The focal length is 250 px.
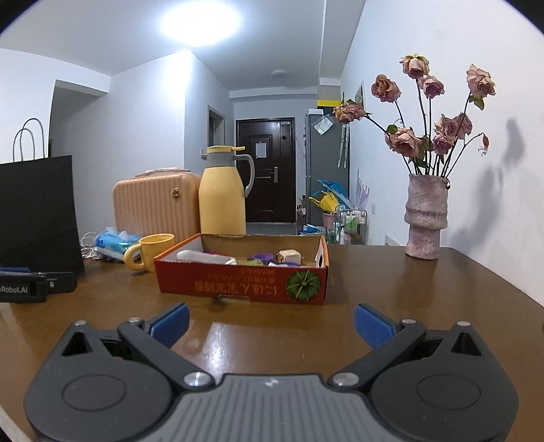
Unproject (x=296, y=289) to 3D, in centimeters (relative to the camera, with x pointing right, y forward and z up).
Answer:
(4.1, 42.4, -7.4)

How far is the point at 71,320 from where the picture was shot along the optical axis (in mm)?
337

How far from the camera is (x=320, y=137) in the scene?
298.6 centimetres

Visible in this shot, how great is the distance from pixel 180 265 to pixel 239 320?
0.15m

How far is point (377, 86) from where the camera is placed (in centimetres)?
49.0

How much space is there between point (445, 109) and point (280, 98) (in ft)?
14.27

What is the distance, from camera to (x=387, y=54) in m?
1.19

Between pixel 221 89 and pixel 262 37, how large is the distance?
5.471 ft

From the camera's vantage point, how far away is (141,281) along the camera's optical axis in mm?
523

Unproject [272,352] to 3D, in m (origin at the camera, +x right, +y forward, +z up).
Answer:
(0.000, 0.307, -0.139)

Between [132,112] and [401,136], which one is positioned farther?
[132,112]

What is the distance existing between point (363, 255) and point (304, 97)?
15.211 ft

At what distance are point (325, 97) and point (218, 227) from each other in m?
3.64

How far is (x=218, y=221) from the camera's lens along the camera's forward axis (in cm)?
70.8

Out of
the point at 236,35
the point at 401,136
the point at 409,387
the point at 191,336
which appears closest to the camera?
the point at 409,387

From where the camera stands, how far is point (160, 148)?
2761 millimetres

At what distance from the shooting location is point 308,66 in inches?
124.05

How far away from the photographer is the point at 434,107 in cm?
81.3

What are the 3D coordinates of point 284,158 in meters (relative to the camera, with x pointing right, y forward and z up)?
(0.229, 4.676, 1.661)

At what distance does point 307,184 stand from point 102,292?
117.89 inches

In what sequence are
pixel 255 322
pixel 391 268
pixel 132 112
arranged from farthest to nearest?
pixel 132 112 → pixel 391 268 → pixel 255 322

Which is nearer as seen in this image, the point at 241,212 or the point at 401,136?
the point at 401,136

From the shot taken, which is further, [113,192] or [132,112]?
[132,112]
